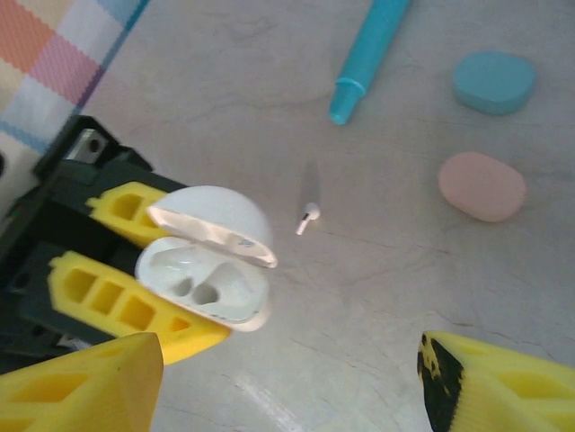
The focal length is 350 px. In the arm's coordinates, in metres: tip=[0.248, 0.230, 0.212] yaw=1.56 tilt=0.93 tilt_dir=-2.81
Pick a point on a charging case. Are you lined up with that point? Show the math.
Charging case: pixel (211, 292)
Spot straight below the gripper: (401, 359)
Gap right in the picture ≈ -0.031 m
Gap up in the picture ≈ 0.020 m
Picture right, in the arm's axes = (cos(yaw), sin(yaw)) = (cos(1.56), sin(1.56)) = (0.011, 1.000)
Picture up, in the arm's axes = (-sin(yaw), cos(yaw)) = (-1.000, 0.011)
Move = gap right · picture right + gap up · picture up = -0.031 · (0.011, 1.000) + 0.020 · (-1.000, 0.011) = (-0.020, -0.031) m
New position = tip + move = (0.248, 0.230) + (-0.020, -0.031) = (0.228, 0.199) m
Distance to move = √((-0.020)² + (-0.031)²) = 0.037 m
Lined up (within 0.02 m)? 0.037 ≥ 0.02, so no
